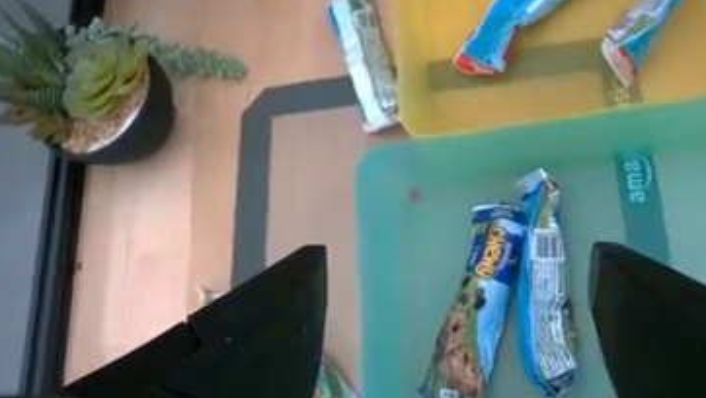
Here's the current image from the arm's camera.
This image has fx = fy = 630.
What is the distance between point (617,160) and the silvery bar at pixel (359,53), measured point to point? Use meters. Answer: 0.197 m
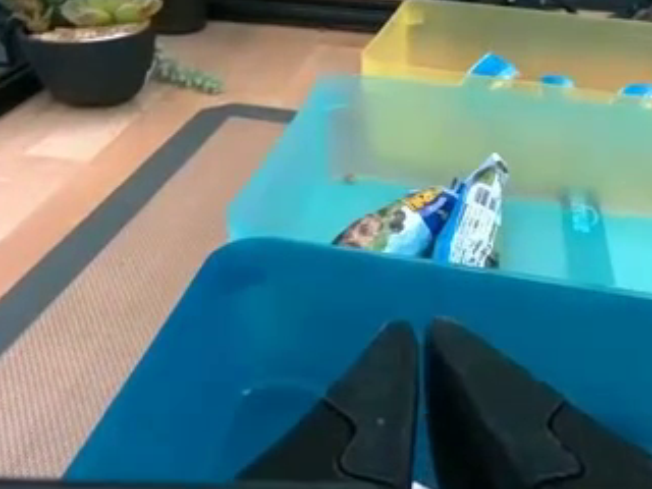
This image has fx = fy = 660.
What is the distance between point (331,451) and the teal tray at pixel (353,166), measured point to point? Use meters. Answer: 0.380 m
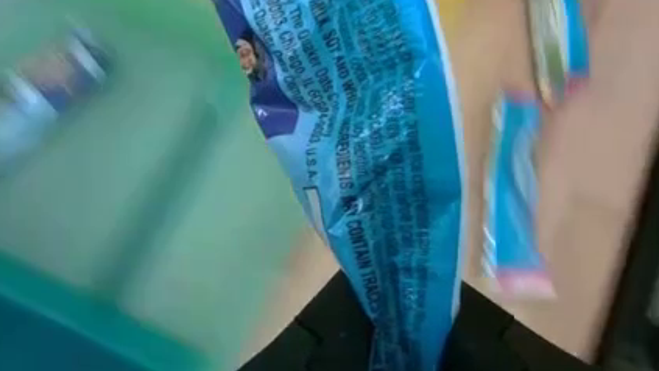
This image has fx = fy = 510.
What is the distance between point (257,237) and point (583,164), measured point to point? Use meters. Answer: 0.232 m
